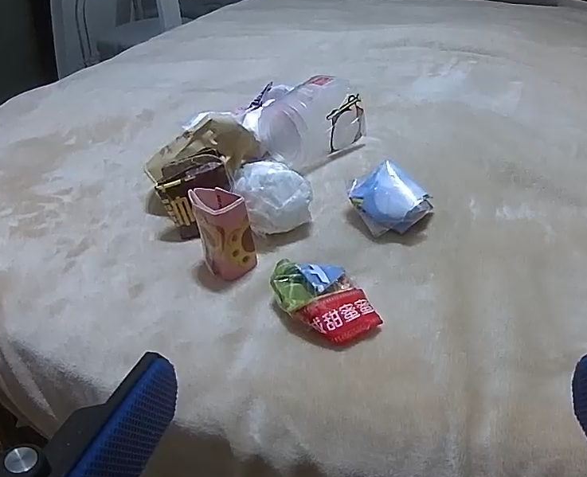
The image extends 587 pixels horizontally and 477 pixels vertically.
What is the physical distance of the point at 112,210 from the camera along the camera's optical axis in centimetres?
42.6

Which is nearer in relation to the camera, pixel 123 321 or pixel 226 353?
pixel 226 353

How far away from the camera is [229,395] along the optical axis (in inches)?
10.60

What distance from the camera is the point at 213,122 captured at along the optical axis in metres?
0.395

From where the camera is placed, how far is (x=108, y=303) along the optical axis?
1.094ft

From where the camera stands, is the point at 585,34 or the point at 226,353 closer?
the point at 226,353

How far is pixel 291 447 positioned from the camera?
24.9 cm

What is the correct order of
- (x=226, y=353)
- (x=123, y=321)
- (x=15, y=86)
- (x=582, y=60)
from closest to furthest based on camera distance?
(x=226, y=353), (x=123, y=321), (x=582, y=60), (x=15, y=86)

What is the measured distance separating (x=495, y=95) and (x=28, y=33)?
5.462 ft

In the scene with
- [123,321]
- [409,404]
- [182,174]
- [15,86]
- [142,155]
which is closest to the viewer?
[409,404]

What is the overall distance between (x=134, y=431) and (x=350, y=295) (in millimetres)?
206

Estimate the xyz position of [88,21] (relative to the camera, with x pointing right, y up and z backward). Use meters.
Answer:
(-0.794, 0.789, -1.586)

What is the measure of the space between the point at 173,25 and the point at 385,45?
0.814m

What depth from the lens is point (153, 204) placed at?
0.426 meters

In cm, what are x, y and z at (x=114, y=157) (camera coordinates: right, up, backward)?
(-19.8, 8.6, -50.7)

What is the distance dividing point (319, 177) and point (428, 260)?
0.394 ft

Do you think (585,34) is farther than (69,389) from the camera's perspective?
Yes

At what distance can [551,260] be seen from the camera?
0.315m

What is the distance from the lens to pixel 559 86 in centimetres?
58.9

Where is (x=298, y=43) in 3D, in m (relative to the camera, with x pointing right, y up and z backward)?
(0.001, 0.343, -0.818)

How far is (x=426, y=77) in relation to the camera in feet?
1.994

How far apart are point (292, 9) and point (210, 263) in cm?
109.8

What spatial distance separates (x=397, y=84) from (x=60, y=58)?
1.421m
